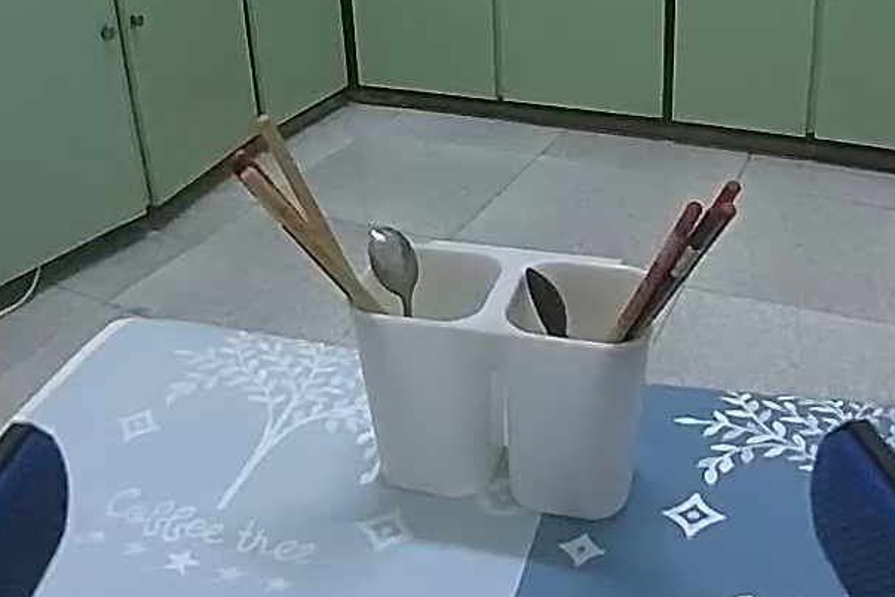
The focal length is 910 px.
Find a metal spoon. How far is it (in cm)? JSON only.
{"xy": [392, 251], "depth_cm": 48.9}
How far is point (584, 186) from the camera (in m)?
2.072
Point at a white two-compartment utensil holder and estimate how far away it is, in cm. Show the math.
Position in the image: (466, 379)
Opposite edges: (361, 358), (641, 395)
Size in pixels = √((641 - 361)² + (395 - 358)²) = 282 px
Real size ≈ 14.1 cm
Depth = focal length × real size / size in pixels = 910 × 14.1 / 282 = 45.5 cm
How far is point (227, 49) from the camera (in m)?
2.145
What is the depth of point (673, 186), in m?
2.041
